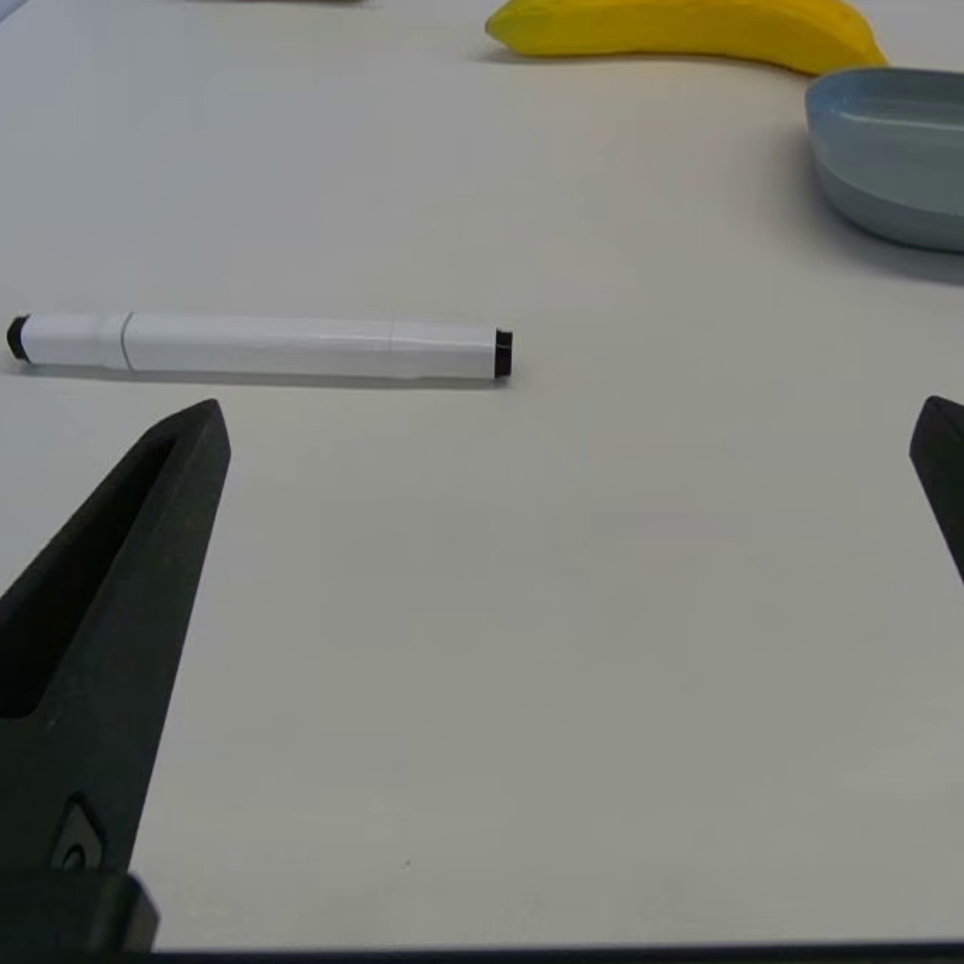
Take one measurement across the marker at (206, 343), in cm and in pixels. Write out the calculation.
Real span: about 15.6 cm
Edge pixels: (7, 338), (510, 351)
Apparent span = sqrt((510 - 7)^2 + (351 - 338)^2) = 503 px
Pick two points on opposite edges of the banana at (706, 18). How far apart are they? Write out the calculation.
Real span: about 17.9 cm
Edge pixels: (505, 5), (870, 29)
Apparent span = sqrt((870 - 505)^2 + (29 - 5)^2) = 366 px
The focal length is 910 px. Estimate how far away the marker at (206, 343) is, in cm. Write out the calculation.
Distance from the camera = focal length * real span / apparent span = 910 * 15.6 / 503 = 28.2 cm
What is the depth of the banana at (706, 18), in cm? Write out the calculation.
Distance from the camera = focal length * real span / apparent span = 910 * 17.9 / 366 = 44.5 cm
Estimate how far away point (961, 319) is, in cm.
31.2
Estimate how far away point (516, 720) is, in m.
0.198
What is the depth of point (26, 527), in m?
0.239
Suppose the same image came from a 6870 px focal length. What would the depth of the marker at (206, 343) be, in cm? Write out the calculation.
Distance from the camera = focal length * real span / apparent span = 6870 * 15.6 / 503 = 213.1 cm
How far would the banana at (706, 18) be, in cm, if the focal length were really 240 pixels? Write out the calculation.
Distance from the camera = focal length * real span / apparent span = 240 * 17.9 / 366 = 11.7 cm
